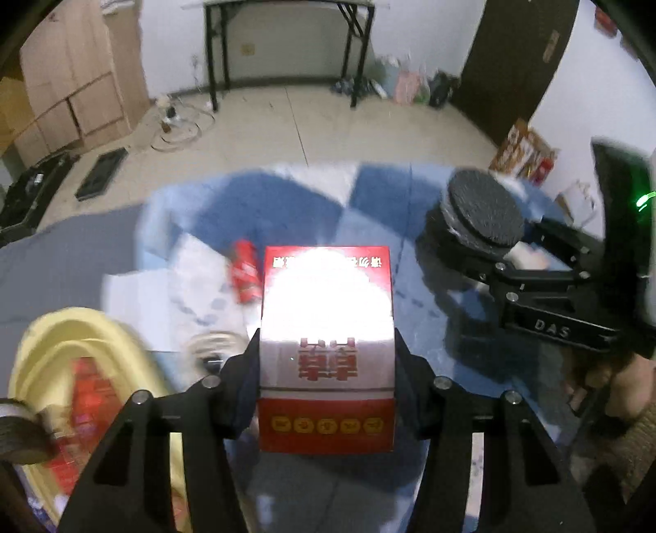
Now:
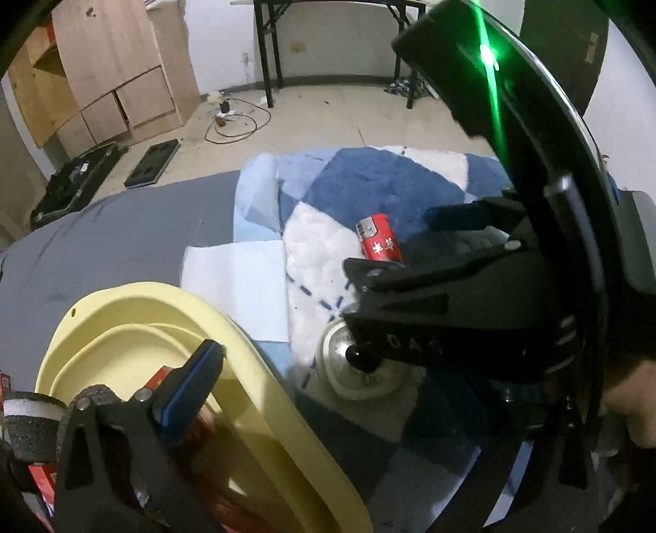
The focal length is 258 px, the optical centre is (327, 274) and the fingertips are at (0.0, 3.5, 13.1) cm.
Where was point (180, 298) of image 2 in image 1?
[98, 319]
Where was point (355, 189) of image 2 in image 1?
[232, 216]
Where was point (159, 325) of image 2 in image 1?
[88, 340]
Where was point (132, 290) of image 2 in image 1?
[66, 315]
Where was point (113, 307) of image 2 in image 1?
[57, 328]
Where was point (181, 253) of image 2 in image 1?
[100, 280]
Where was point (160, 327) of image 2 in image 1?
[89, 342]
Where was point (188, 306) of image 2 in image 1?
[103, 325]
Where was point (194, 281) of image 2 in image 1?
[110, 303]
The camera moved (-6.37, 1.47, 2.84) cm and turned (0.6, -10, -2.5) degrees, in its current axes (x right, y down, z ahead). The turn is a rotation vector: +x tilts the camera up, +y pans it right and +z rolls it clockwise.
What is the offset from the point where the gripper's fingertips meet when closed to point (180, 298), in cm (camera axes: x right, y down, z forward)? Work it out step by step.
In image 1: (98, 319)
Lens distortion: too large to triangulate
Estimated depth ≈ 12.6 cm
Right of the camera ≈ -8.2 cm
Down from the camera ≈ 1.4 cm
From the fingertips = (right, down, depth) − fingertips = (-8.2, 1.4, 12.6) − (0.0, 3.5, 13.1) = (-8.2, -2.1, -0.5) cm
Would the fingertips close on that exact spot? no
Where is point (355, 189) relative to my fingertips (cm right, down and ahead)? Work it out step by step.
In image 1: (232, 216)
Lens distortion: too large to triangulate
Estimated depth ≈ 18.9 cm
Right of the camera ≈ 2.1 cm
Down from the camera ≈ -6.5 cm
From the fingertips = (right, down, depth) − fingertips = (2.1, -6.5, 18.9) − (0.0, 3.5, 13.1) = (2.1, -10.0, 5.8) cm
Would the fingertips close on that exact spot? no
